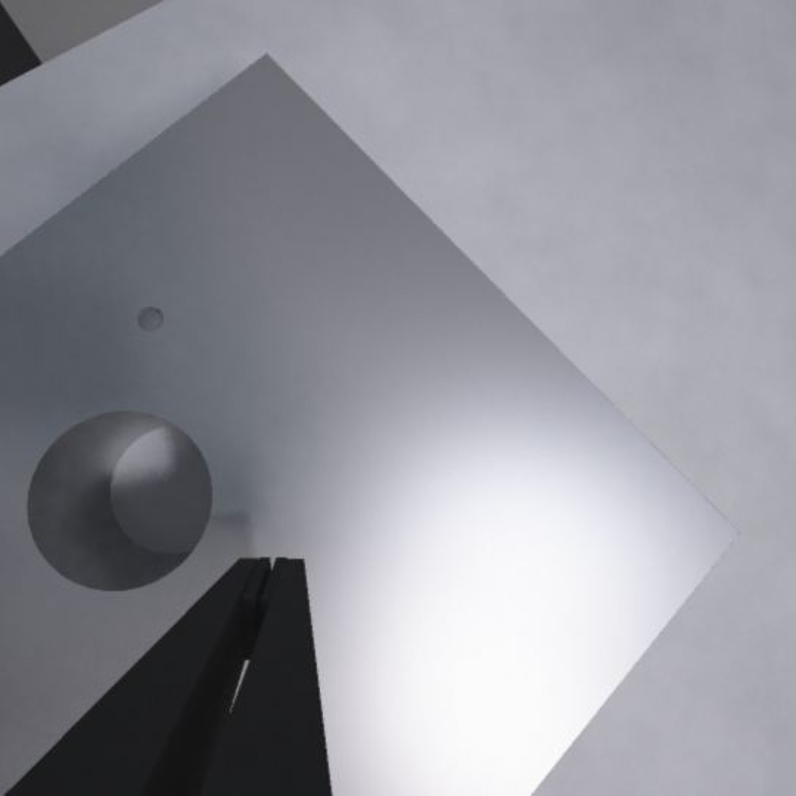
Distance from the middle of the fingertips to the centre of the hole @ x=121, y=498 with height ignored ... 0.044 metres
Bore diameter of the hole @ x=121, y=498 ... 0.046 metres
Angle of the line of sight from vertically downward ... 12°
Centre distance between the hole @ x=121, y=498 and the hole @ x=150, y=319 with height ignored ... 0.048 metres
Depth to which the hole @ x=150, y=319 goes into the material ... 0.004 metres
